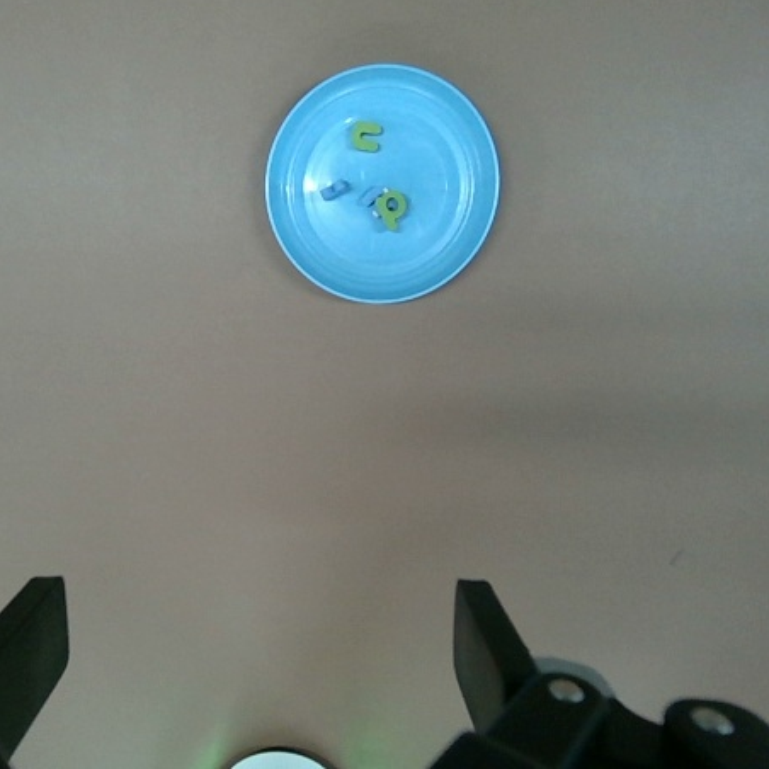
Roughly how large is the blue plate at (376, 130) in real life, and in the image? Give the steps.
True size: about 19.8 cm
Edge pixels: (382, 65), (382, 301)
Size in pixels = 301 - 65 = 236 px
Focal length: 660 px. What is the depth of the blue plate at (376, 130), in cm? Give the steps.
Depth = focal length * true size / size in pixels = 660 * 19.8 / 236 = 55.4 cm
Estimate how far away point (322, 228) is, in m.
0.59
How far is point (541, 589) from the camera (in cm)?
65.6
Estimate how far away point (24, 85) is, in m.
0.59
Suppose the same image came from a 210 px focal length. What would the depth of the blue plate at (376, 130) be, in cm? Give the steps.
Depth = focal length * true size / size in pixels = 210 * 19.8 / 236 = 17.6 cm
